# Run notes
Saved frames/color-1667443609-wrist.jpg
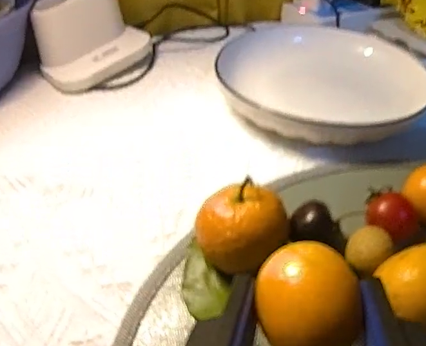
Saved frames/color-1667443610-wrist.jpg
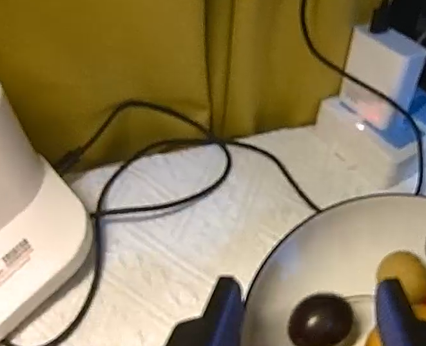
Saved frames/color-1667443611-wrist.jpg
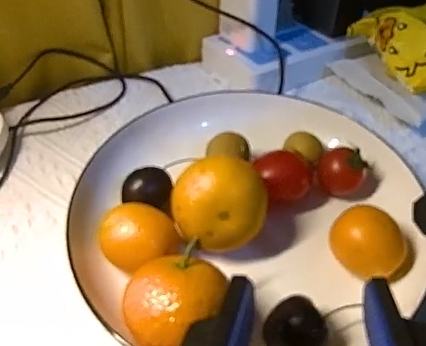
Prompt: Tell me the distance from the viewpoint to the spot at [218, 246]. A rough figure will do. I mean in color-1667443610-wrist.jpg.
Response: 208 mm from the camera.

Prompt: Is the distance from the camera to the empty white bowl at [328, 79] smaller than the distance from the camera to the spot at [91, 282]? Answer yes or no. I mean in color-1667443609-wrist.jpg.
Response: No

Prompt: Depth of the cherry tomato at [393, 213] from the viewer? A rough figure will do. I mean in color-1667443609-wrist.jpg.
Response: 180 mm or so.

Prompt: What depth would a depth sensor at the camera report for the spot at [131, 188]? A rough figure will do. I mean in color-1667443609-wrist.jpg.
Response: Its depth is about 243 mm.

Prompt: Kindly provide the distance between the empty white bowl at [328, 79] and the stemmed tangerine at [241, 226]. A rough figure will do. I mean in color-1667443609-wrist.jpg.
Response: Close to 208 mm.

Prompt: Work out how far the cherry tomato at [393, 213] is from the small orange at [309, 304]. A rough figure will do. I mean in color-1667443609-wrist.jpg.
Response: 105 mm or so.

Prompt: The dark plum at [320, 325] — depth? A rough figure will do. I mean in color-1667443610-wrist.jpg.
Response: Somewhere near 141 mm.

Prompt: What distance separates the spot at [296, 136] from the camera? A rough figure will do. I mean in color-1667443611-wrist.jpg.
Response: Looks like 222 mm.

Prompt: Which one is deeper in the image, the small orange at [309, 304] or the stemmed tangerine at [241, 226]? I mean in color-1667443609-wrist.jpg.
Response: Probably the stemmed tangerine.

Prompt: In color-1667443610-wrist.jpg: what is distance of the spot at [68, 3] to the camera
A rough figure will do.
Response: Maybe 170 mm.

